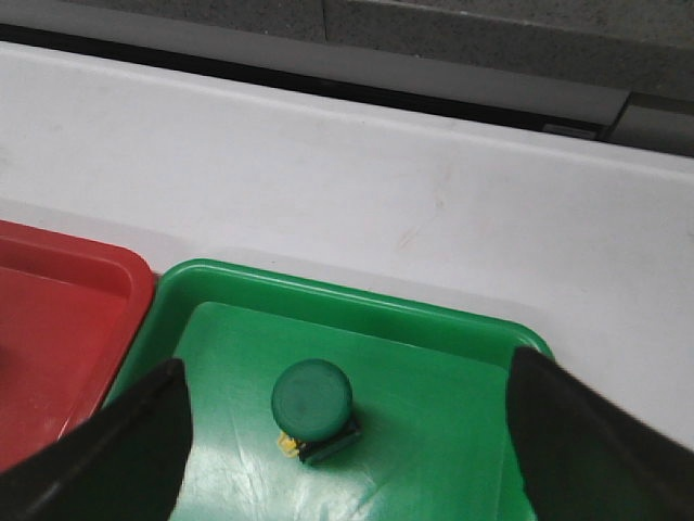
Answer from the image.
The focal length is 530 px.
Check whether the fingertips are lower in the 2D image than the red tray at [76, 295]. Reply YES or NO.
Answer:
YES.
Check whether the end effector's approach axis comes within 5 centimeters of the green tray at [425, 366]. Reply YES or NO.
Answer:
NO
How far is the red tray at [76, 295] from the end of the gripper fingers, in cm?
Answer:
Something like 30.7 centimeters.
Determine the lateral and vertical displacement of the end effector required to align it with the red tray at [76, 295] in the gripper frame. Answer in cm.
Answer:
Aligning the claw with the red tray at [76, 295] in the gripper's own frame takes 18.3 centimeters to the left and 8.6 centimeters down.
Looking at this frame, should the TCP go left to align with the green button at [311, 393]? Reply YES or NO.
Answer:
YES
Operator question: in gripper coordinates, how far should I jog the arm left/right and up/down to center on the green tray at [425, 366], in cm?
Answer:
To center the green tray at [425, 366] on the tool axis, the gripper moves 4.8 centimeters to the right and 11.1 centimeters down.
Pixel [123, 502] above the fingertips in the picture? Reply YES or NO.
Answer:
NO.
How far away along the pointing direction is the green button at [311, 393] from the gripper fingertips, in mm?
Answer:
107 millimeters in the pointing direction.
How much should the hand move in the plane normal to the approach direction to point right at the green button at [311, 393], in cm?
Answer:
Move the gripper 1.7 centimeters to the left and 7.6 centimeters down.
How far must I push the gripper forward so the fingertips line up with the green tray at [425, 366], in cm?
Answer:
It's 18.0 centimeters.
